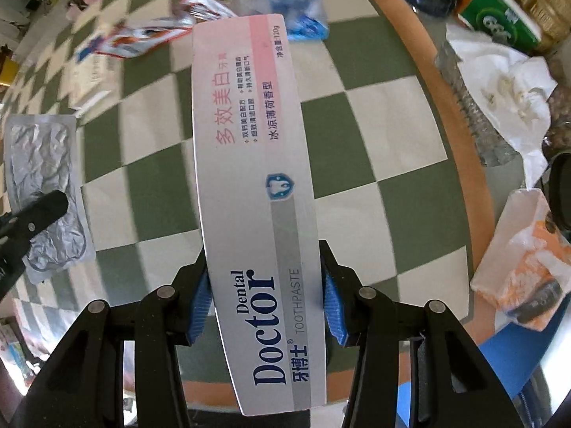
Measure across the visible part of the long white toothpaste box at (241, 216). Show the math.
Actual size ~ 4.6 cm
Edges: (201, 222), (314, 208)
Size in pixels = sqrt((314 - 201)**2 + (222 - 208)**2) = 114 px
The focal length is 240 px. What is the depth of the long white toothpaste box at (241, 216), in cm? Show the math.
Depth = focal length * actual size / size in pixels = 240 * 4.6 / 114 = 9.7 cm
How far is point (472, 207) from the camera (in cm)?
15.4
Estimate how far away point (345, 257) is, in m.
0.17
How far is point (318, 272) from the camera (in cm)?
9.5
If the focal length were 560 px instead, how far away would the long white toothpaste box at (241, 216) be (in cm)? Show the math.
Depth = focal length * actual size / size in pixels = 560 * 4.6 / 114 = 22.6 cm
